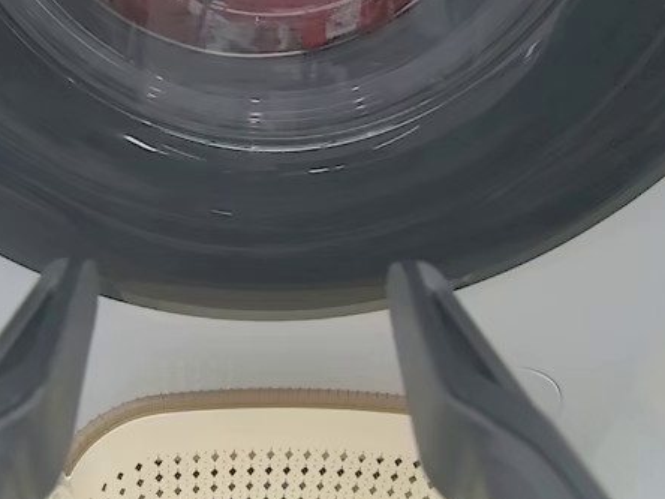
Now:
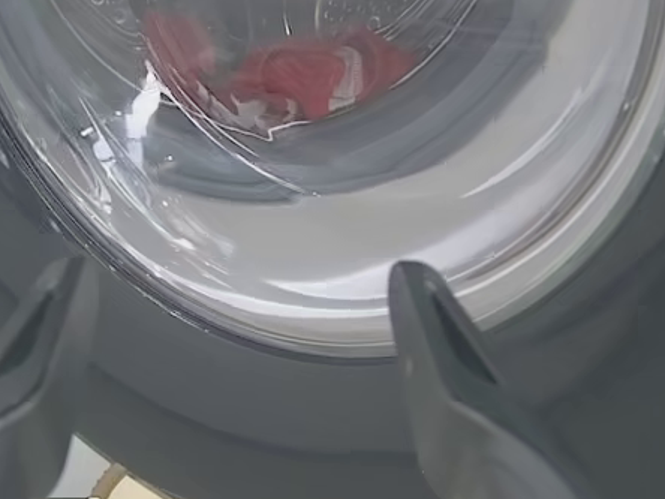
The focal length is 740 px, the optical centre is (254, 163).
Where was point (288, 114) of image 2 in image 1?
[280, 43]
